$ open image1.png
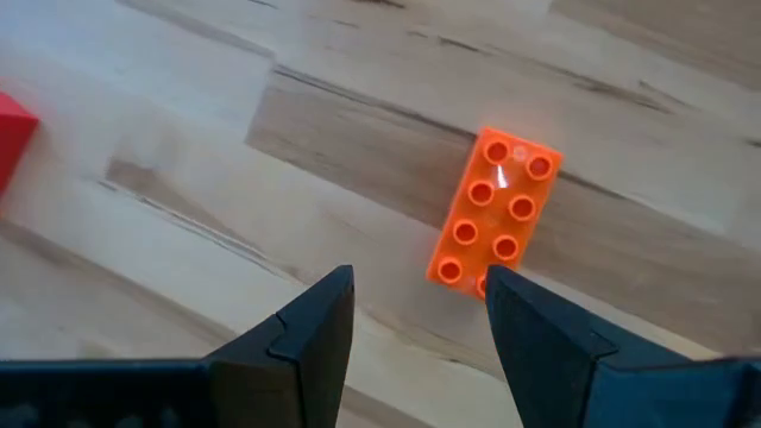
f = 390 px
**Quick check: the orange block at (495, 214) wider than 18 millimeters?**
yes

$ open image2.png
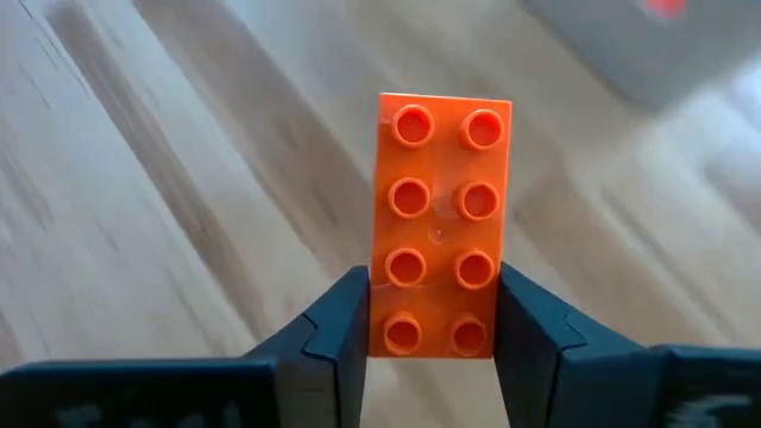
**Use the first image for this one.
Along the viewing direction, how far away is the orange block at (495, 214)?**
~145 millimeters

